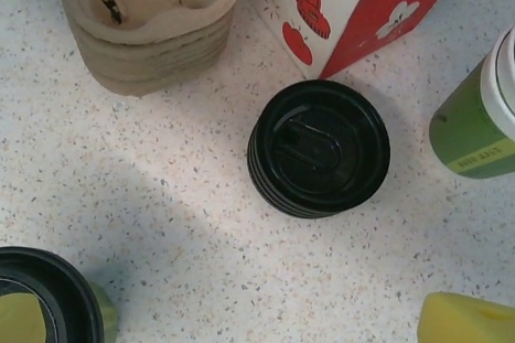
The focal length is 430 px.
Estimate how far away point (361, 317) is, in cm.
30.1
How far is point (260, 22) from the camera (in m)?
0.37
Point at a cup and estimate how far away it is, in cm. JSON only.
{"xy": [480, 139], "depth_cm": 26.7}
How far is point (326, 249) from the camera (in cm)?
31.5
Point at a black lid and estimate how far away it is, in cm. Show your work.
Location: (318, 158)
Opposite edges: (249, 170), (383, 126)
Size in pixels = sqrt((383 - 249)^2 + (170 - 126)^2) = 141 px
Actual size ≈ 9.4 cm
Distance = focal length * actual size / size in pixels = 430 * 9.4 / 141 = 28.7 cm
